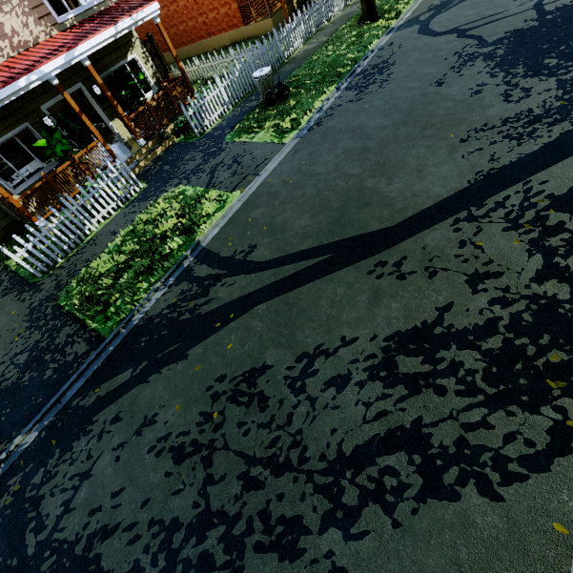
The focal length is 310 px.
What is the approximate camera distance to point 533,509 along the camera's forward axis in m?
2.69

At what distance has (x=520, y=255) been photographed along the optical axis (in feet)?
13.8

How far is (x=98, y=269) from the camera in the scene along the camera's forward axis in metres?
7.67

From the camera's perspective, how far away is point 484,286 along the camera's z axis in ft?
13.5

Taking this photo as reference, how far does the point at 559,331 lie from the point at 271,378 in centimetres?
350

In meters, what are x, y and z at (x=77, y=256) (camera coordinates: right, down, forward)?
(-5.82, -0.82, 8.44)

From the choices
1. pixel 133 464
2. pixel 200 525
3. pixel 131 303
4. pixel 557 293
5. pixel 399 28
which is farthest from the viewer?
pixel 399 28

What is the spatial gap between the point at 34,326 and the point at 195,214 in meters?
4.54

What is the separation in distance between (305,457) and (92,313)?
5.55 meters

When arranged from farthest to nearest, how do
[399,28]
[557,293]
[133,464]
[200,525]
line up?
[399,28]
[133,464]
[557,293]
[200,525]

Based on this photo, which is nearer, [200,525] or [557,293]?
[200,525]

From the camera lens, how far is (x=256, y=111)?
10.9 metres

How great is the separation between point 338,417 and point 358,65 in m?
11.7

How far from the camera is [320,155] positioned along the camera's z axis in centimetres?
770

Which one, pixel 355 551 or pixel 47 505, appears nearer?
pixel 355 551

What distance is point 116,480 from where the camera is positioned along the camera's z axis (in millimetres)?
4097

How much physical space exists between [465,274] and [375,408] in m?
2.30

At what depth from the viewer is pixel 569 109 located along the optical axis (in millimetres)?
5732

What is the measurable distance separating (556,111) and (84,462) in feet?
33.0

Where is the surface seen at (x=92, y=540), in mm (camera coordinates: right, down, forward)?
(-2395, 3135, 3719)

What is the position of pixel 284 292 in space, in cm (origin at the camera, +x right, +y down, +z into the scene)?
(-4, 10, 523)

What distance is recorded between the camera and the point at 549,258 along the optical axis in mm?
4063
